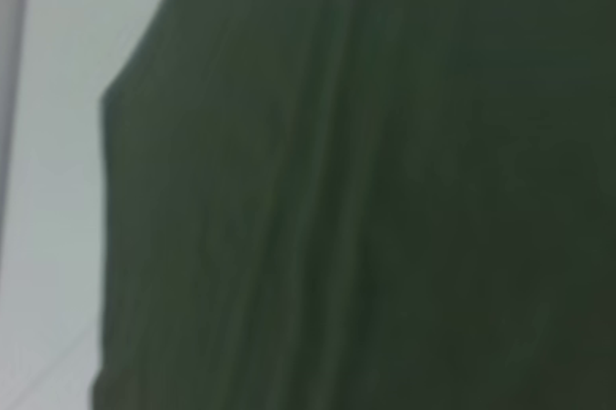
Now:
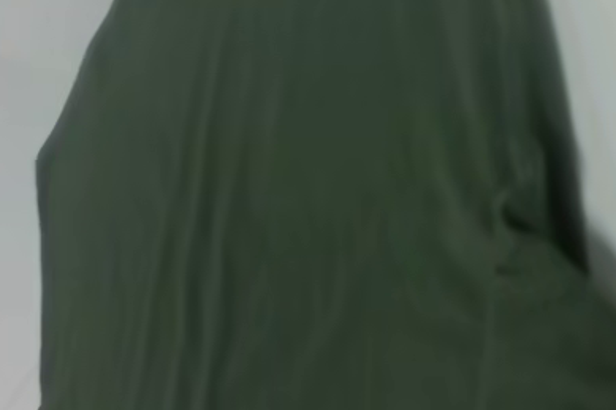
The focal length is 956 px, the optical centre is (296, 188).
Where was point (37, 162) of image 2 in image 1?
[101, 101]
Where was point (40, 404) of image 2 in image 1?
[100, 368]
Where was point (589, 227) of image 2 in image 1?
out of view
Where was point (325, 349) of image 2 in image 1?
[516, 379]
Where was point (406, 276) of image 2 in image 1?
out of view
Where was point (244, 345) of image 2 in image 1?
[388, 353]
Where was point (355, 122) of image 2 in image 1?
[571, 103]
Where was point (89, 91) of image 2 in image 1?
[171, 28]
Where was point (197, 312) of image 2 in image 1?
[318, 302]
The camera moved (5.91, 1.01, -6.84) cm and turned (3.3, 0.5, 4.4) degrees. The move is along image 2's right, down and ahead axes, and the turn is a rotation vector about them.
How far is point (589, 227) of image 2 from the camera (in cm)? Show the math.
Match in image 1: out of view, so can't triangulate
Depth ≈ 26.3 cm
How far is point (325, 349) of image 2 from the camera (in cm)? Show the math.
Match in image 1: (516, 379)
Lens distortion: small
With the camera's turn undone = (516, 379) rotated by (-3.3, -0.5, -4.4) degrees = (526, 419)
Parallax in x = 526 - 325 = 201 px
Pixels from centre = 526 - 296 = 230 px
Depth = (focal length · move right - pixels from centre · move ahead) / parallax = (956 · 5.91 - 230 · (-6.84)) / 201 = (5649.96 - (-1573.2)) / 201 = 7223.16 / 201 = 35.9 cm
